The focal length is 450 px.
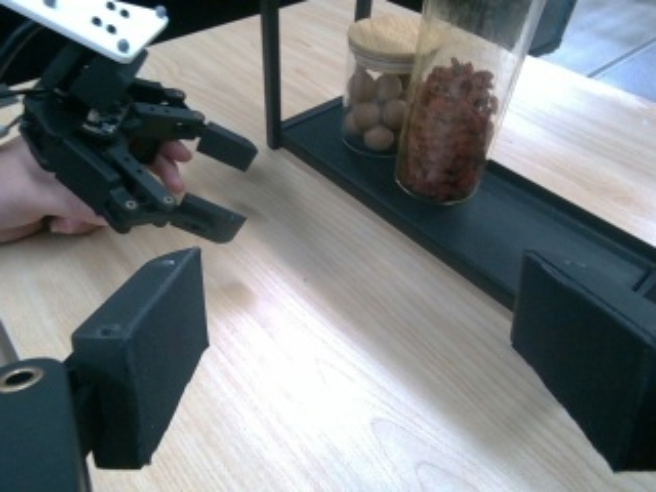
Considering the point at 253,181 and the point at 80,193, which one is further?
the point at 253,181

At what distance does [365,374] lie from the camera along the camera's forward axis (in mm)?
241

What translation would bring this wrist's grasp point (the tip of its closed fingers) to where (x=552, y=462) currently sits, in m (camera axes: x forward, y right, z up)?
(0.100, 0.100, -0.097)

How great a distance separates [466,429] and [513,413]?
2.8 cm

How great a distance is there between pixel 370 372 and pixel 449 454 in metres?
0.056

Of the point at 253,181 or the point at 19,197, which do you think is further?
the point at 253,181

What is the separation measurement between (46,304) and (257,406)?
143mm

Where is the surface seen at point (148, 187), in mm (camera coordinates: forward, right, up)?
(228, -92, 30)

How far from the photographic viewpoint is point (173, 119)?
27.2 cm

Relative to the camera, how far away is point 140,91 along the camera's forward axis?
27.7 centimetres

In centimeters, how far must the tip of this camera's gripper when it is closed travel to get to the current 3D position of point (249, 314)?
16.3

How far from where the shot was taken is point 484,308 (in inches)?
10.80

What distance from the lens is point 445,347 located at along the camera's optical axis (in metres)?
0.255

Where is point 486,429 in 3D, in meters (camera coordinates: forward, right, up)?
(0.223, 0.079, -0.092)

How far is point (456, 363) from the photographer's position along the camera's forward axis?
0.248 metres

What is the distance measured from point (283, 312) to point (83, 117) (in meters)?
0.153

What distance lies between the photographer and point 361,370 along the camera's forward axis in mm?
243

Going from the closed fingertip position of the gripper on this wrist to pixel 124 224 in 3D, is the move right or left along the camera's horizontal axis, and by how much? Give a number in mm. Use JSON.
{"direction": "left", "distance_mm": 109}

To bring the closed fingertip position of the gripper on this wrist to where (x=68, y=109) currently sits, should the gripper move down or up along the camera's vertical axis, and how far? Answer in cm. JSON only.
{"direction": "up", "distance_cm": 7.8}

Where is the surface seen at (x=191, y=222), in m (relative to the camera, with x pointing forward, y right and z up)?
(0.241, -0.074, 0.013)

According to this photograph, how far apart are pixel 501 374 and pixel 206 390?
0.158 meters

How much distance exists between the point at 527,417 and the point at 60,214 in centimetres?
28.2

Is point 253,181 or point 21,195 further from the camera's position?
point 253,181

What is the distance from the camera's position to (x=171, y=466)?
0.667ft

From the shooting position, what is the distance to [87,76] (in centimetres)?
21.7
